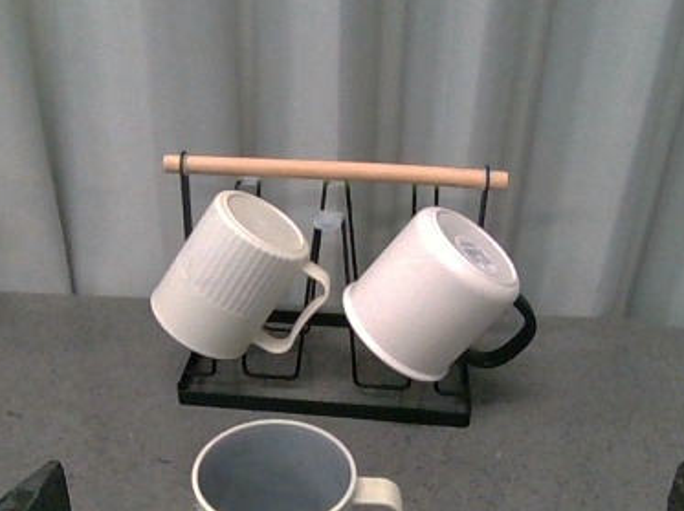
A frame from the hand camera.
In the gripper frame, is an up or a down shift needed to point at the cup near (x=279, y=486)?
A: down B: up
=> A
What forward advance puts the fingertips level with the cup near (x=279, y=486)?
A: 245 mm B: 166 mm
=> A
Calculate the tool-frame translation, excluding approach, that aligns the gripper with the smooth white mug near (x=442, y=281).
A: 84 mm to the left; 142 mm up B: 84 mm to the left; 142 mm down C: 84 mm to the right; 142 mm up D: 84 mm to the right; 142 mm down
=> D
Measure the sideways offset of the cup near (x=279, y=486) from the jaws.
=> 18 mm to the left
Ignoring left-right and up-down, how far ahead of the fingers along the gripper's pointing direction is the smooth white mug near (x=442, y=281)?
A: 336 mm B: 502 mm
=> A
